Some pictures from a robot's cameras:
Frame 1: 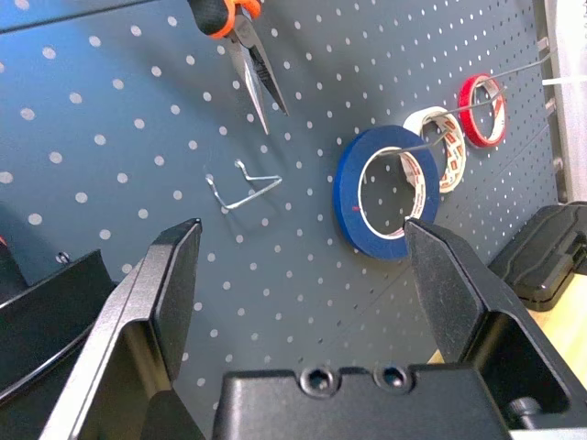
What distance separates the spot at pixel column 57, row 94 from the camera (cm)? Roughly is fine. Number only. 20
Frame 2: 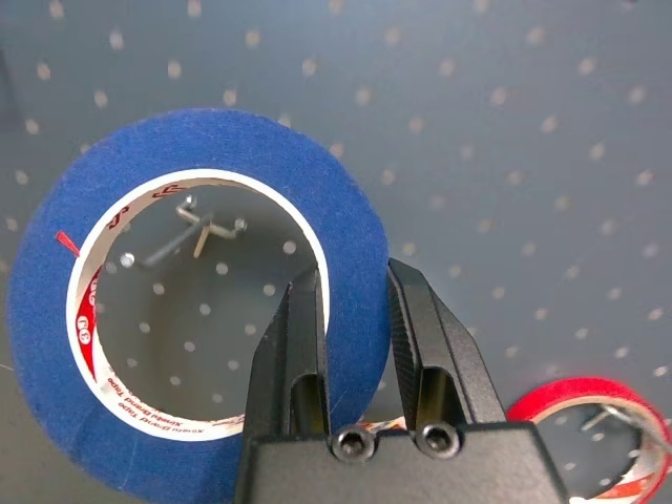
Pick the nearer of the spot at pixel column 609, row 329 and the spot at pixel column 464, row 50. spot at pixel column 464, row 50
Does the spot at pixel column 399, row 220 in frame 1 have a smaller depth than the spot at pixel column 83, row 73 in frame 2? No.
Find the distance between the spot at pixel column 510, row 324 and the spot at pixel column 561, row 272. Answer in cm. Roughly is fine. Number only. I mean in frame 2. 4
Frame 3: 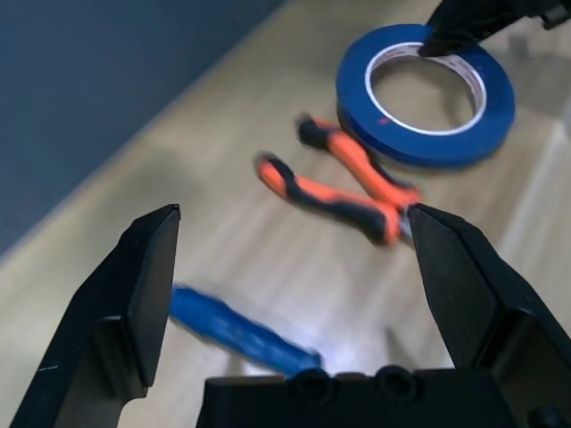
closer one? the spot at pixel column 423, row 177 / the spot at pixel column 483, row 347 spot at pixel column 483, row 347
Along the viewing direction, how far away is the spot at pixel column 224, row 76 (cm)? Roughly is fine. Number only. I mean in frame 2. 19
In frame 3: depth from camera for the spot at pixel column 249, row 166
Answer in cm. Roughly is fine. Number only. 28
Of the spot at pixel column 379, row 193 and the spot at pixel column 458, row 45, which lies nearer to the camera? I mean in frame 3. spot at pixel column 379, row 193
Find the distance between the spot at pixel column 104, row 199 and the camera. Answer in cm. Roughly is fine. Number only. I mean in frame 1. 22
